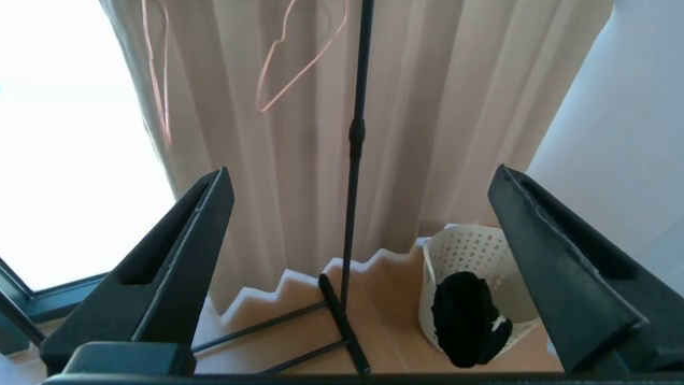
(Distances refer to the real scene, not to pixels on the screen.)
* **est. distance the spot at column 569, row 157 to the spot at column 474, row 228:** 0.50 meters
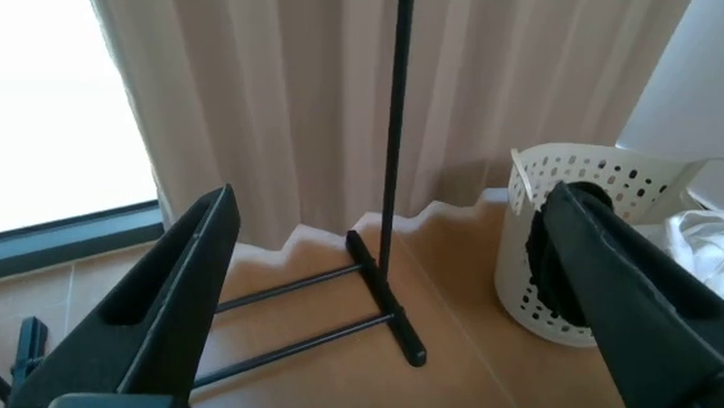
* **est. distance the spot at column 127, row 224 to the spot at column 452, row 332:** 0.86 meters
